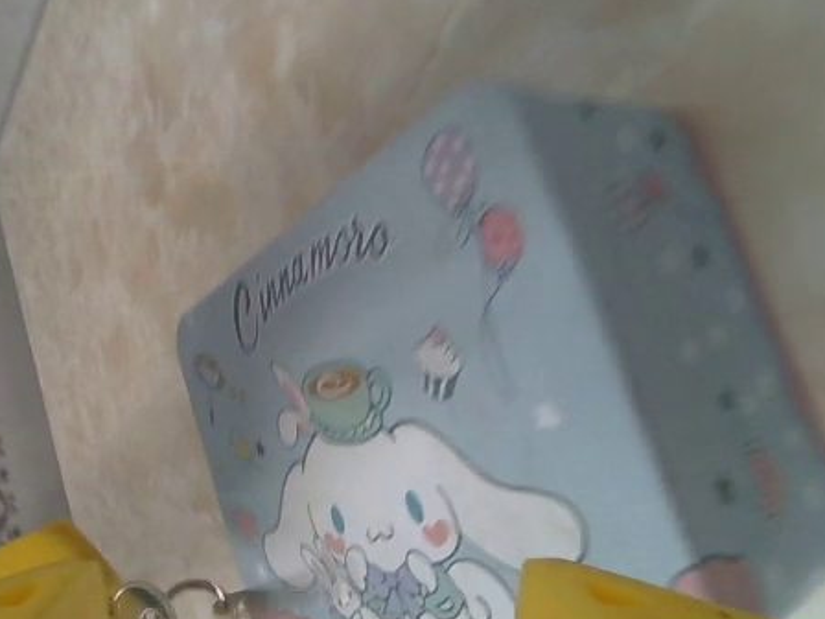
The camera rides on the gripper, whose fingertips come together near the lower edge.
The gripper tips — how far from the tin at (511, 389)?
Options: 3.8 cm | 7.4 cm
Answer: 7.4 cm
